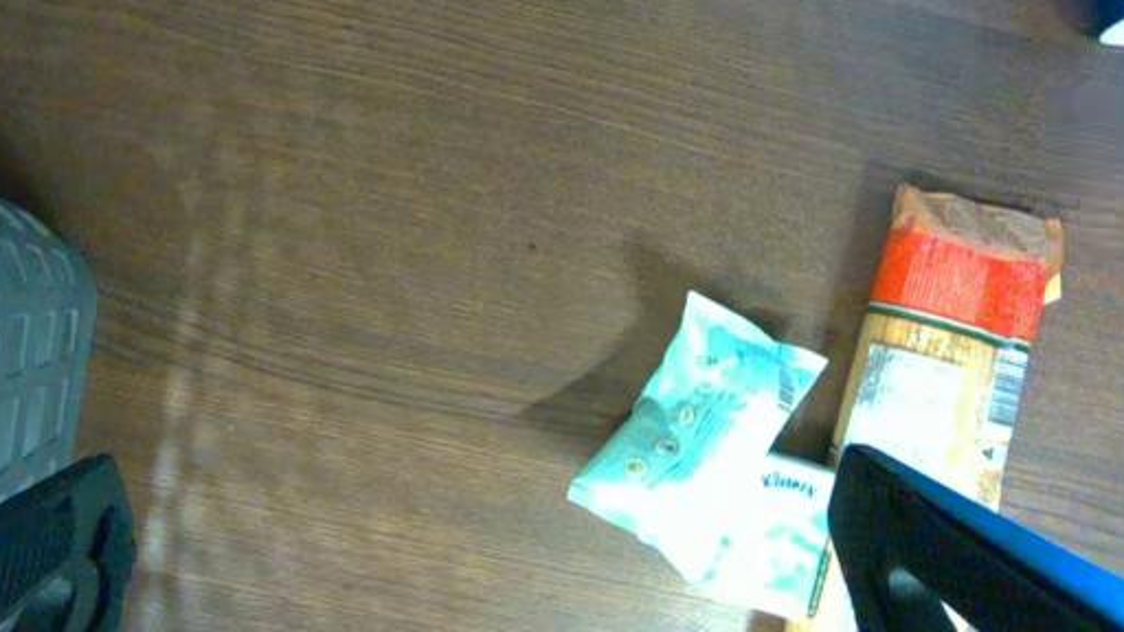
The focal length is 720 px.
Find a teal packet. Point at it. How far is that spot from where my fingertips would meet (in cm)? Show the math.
Where the fingertips would meet: pixel (478, 491), depth ~ 9.5 cm
Teal packet: pixel (670, 479), depth ~ 33.6 cm
Forward = object depth - fingertip depth = 33.6 - 9.5 = 24.1 cm
Right of the fingertips ~ 8.8 cm
Down from the fingertips ~ 8.0 cm
Distance = sqrt(forward**2 + right**2 + down**2) = sqrt(24.1**2 + 8.8**2 + 8.0**2) = 26.9 cm
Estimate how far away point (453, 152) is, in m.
0.380
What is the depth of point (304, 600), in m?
0.362
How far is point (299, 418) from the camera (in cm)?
36.7
